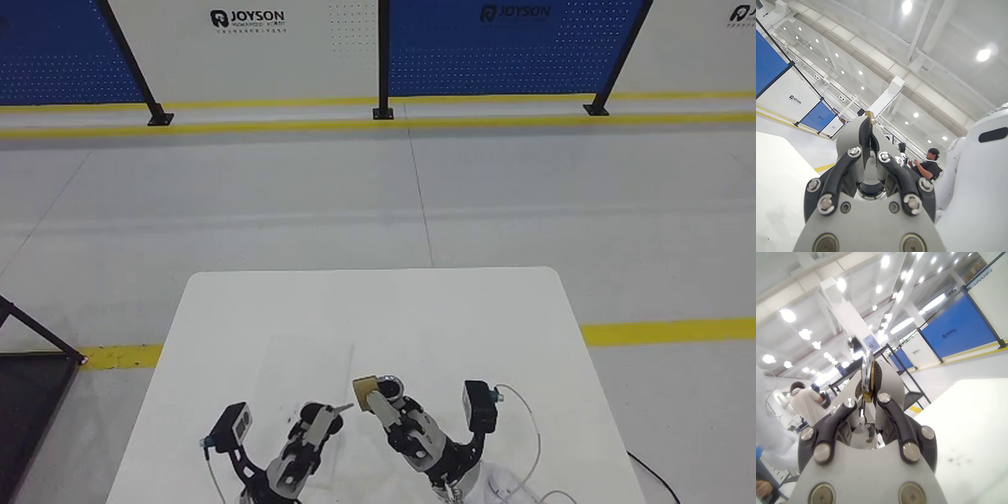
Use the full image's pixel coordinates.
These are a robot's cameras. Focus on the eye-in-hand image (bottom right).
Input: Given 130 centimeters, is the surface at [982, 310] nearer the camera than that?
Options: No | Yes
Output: No
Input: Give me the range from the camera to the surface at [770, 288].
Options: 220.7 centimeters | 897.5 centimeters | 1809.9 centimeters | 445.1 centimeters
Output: 220.7 centimeters
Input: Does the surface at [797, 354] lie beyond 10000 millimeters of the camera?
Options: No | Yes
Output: No
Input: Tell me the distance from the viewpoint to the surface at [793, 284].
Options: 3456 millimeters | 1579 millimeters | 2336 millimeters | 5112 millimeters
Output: 2336 millimeters
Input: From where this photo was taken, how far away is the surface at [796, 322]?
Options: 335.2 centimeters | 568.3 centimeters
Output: 335.2 centimeters
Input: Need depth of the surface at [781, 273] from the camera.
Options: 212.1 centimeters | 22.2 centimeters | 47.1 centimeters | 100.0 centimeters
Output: 212.1 centimeters
